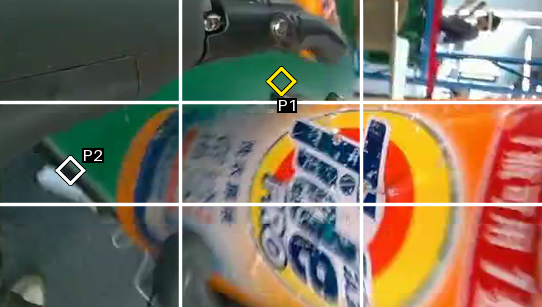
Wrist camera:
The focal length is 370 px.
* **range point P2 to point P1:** 444 mm.
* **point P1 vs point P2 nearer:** Point P2.
